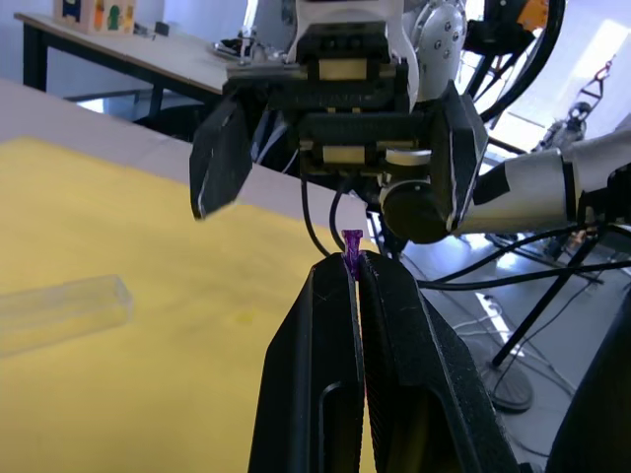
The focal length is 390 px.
Q1. how far away is the tiny purple fuse at (353, 254) from the camera in this shot
A1. Approx. 9.6 cm

Q2. which one is more distant the point at (406, 210) or the point at (331, 168)
A2. The point at (406, 210)

Q3. How far does the camera sit from the point at (395, 95)?
A3. Approx. 16.2 cm

Q4. From where the camera stands, is the point at (269, 393) or the point at (328, 163) closer?
A4. The point at (269, 393)

